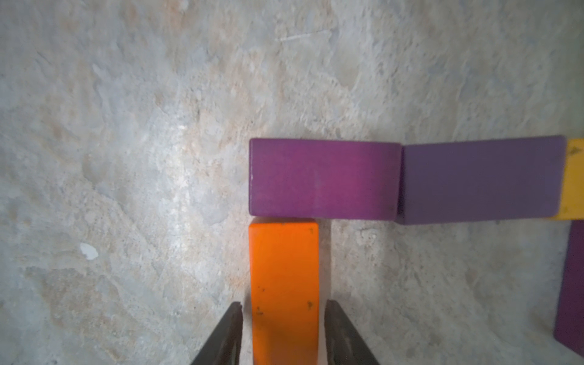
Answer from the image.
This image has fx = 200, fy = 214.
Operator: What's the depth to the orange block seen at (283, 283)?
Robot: about 82 millimetres
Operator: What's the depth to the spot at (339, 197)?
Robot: about 85 millimetres
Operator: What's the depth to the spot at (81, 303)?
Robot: about 108 millimetres
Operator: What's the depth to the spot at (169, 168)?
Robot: about 100 millimetres
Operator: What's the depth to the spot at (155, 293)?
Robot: about 106 millimetres
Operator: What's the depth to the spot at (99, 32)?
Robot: about 94 millimetres
